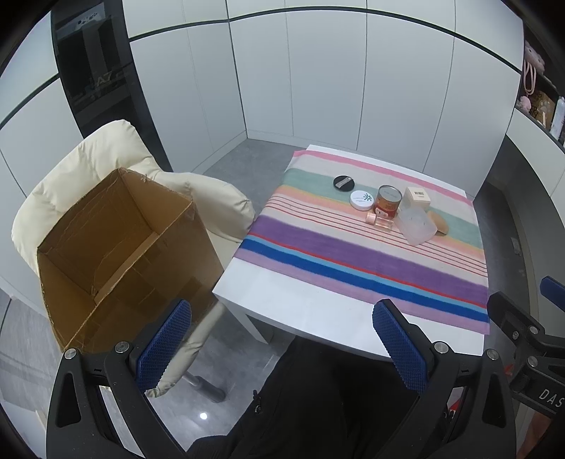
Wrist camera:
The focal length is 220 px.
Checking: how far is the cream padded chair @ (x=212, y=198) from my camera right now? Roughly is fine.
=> Approximately 45 cm.
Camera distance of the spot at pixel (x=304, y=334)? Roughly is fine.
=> 33 cm.
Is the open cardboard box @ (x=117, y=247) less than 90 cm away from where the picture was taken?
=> Yes
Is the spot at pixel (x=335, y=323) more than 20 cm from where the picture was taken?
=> Yes
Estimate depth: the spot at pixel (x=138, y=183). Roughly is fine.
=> I'd say 35 cm.
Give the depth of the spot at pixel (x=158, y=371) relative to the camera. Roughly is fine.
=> 7 cm.
